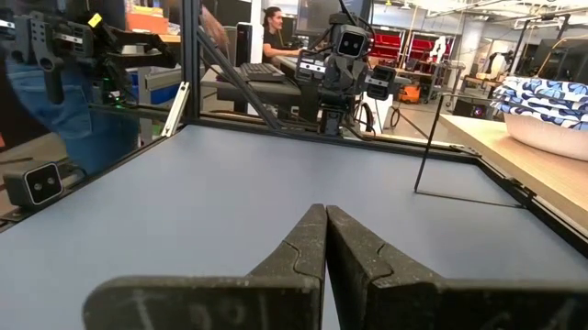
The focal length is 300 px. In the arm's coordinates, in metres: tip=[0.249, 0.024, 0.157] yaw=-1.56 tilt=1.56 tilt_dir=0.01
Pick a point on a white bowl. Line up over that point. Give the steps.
White bowl: pixel (558, 140)
Going straight down, the gripper lands: below the image
Offset right in the image ≈ 0.285 m
Offset up in the image ≈ 0.222 m
Image right, in the arm's axes = (cos(yaw), sin(yaw)) = (cos(-1.56), sin(-1.56)) = (0.011, -1.000)
Image up, in the arm's axes = (-sin(yaw), cos(yaw)) = (1.000, 0.011)
Move = offset right × image right + offset up × image up = 0.285 × (0.011, -1.000) + 0.222 × (1.000, 0.011) = (0.225, -0.283) m
Target = tip + move = (0.249, 0.024) + (0.225, -0.283) = (0.474, -0.259) m
Length of the move = √(0.225² + (-0.283)²) = 0.362 m
Already lined up (within 0.02 m)? 0.362 ≥ 0.02, so no
